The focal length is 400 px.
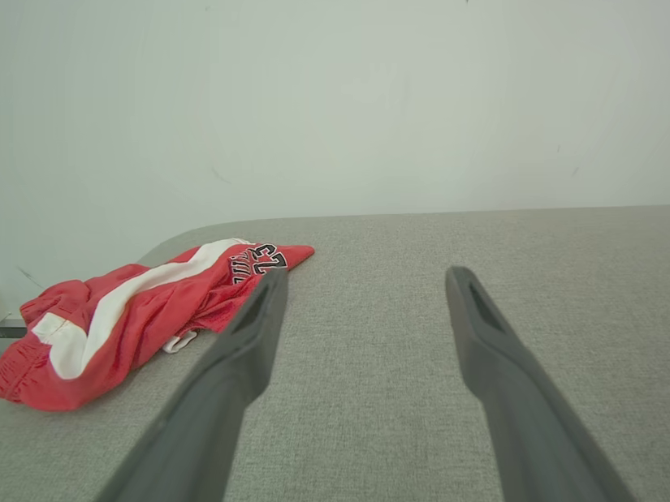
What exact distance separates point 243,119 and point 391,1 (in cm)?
27.3

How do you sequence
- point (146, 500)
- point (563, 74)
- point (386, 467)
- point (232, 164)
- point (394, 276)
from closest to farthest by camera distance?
point (146, 500)
point (386, 467)
point (394, 276)
point (563, 74)
point (232, 164)

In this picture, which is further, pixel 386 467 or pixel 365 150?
pixel 365 150

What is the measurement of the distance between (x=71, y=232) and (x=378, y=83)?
2.021 ft

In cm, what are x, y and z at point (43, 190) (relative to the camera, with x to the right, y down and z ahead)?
(-51.8, -10.7, 72.4)

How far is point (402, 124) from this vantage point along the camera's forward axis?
0.600 metres

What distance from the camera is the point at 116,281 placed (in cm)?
37.1

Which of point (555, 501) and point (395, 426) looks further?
point (395, 426)

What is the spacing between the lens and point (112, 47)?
60.6 cm

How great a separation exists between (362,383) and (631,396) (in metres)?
0.159

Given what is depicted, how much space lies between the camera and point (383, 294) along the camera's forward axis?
1.055ft

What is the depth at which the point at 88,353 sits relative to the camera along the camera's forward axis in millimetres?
259

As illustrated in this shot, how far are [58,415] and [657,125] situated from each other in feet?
2.579

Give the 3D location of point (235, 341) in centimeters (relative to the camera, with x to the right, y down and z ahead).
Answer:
(-2.0, 1.9, 8.1)

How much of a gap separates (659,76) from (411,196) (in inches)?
15.43

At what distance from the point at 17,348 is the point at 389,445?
0.824ft

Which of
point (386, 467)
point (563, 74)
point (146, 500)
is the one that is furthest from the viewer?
point (563, 74)

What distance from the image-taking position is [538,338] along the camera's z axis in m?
0.255

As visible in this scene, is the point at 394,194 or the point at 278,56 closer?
the point at 278,56

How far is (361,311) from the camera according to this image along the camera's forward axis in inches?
12.07

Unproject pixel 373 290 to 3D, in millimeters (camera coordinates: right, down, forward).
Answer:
(33, 34, 328)

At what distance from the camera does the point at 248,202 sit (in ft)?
2.247

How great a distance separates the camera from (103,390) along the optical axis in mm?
258
